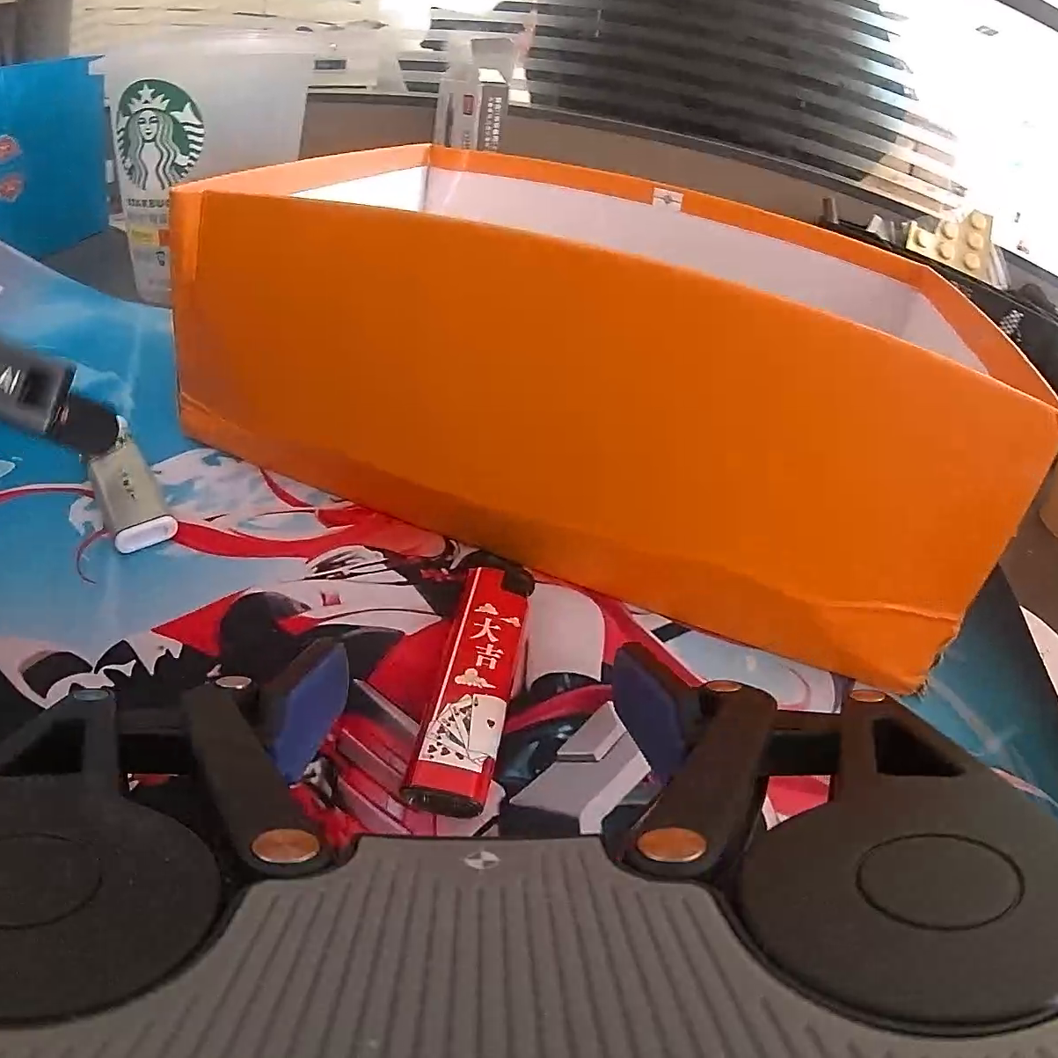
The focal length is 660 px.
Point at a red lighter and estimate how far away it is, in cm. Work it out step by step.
Pixel: (470, 696)
Edge pixels: (441, 683), (507, 703)
Apparent span = √((507 - 441)² + (703 - 683)²) = 69 px
Actual span ≈ 1.7 cm
Distance from the camera = focal length · actual span / apparent span = 660 · 1.7 / 69 = 16.3 cm
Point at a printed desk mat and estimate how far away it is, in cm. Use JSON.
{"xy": [18, 549], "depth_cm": 18.7}
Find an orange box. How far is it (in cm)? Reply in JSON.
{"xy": [589, 406], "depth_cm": 16.6}
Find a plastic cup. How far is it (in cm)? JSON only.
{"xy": [184, 151], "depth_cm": 32.2}
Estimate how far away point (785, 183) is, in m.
0.413
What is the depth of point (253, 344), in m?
0.203
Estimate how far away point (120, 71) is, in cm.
29.0
